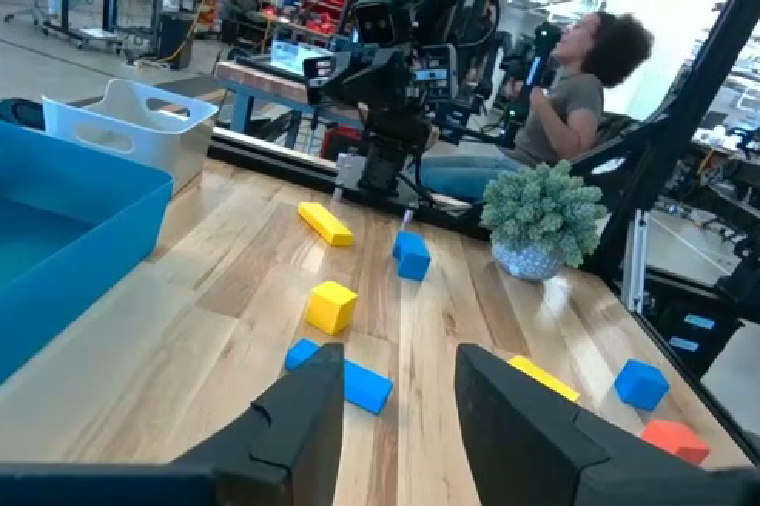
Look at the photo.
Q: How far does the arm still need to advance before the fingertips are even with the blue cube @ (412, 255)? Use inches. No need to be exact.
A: 17 inches from the fingertips.
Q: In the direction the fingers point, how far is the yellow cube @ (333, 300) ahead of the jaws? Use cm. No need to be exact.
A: About 28 centimeters, forward only.
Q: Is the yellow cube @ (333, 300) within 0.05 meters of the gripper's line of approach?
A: no
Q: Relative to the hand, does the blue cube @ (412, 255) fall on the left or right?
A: right
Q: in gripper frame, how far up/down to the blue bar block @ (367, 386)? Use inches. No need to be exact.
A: The gripper should go 5 inches down.
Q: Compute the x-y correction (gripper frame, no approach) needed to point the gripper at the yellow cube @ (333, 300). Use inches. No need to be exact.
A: It's 1 inch left and 4 inches down.
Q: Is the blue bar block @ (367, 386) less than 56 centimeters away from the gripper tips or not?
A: yes
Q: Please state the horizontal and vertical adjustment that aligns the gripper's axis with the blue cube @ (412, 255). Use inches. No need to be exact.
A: Shift 2 inches right and 4 inches down.
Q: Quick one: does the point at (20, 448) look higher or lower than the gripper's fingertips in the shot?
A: In the shot, the point at (20, 448) appears lower than the gripper's fingertips.
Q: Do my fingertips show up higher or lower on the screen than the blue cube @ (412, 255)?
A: In the picture, the fingertips appear lower than the blue cube @ (412, 255).
